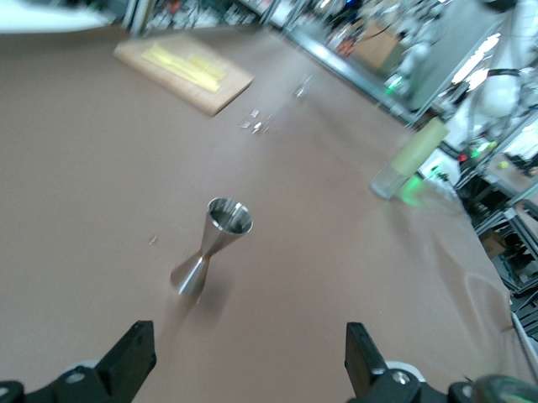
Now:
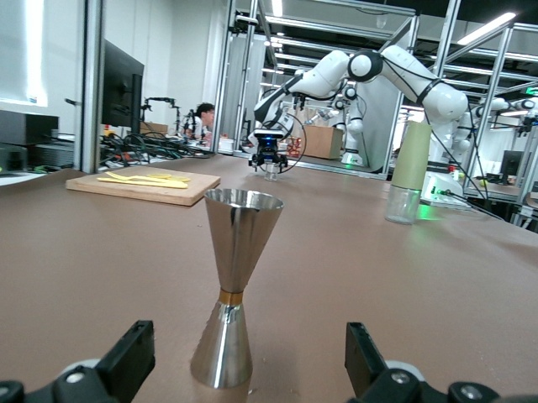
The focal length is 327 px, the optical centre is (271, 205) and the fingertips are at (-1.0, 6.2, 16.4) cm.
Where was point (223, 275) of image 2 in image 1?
[203, 246]
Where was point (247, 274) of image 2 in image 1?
[218, 251]
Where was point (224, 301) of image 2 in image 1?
[200, 255]
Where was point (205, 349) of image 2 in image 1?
[181, 272]
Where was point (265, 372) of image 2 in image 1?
[209, 293]
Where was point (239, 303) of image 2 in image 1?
[208, 260]
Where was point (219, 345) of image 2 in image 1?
[188, 275]
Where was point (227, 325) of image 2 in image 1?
[196, 267]
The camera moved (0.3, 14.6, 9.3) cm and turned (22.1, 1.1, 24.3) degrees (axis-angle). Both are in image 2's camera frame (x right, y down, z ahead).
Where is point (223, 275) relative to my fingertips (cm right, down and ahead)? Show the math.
Match in image 1: (203, 246)
Lens distortion: small
Corrected for the turn = (203, 246) rotated by (-22.1, -1.1, -24.3) degrees = (242, 416)
Disparity in y = 416 - 275 = 141 px
Pixels from centre = 416 - 205 = 211 px
Depth = (focal length × move down - pixels from centre × move ahead) / disparity = (327 × 14.6 - 211 × 9.3) / 141 = (4774.2 - 1962.3) / 141 = 2811.9 / 141 = 19.9 cm
Right of the camera = (x - centre x) × depth / focal length = (223 - 271) × 19.9 / 327 = -2.9 cm
Down from the camera = (y - centre y) × depth / focal length = (275 - 205) × 19.9 / 327 = 4.3 cm
From the fingertips = (right, down, depth) - fingertips = (-2.9, 4.3, 19.9) - (-1.0, 6.2, 16.4) = (-1.9, -1.9, 3.5) cm
Between the fingers? no
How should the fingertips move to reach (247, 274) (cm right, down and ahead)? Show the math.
Match in image 1: (218, 251)
Lens distortion: small
Corrected for the turn = (218, 251) rotated by (-22.1, -1.1, -24.3) degrees = (260, 414)
Disparity in y = 414 - 274 = 140 px
Pixels from centre = 414 - 205 = 209 px
Depth = (focal length × move down - pixels from centre × move ahead) / disparity = (327 × 14.6 - 209 × 9.3) / 140 = (4774.2 - 1943.7) / 140 = 2830.5 / 140 = 20.2 cm
Right of the camera = (x - centre x) × depth / focal length = (247 - 271) × 20.2 / 327 = -1.5 cm
Down from the camera = (y - centre y) × depth / focal length = (274 - 205) × 20.2 / 327 = 4.3 cm
From the fingertips = (right, down, depth) - fingertips = (-1.5, 4.3, 20.2) - (-1.0, 6.2, 16.4) = (-0.5, -1.9, 3.8) cm
Between the fingers? no
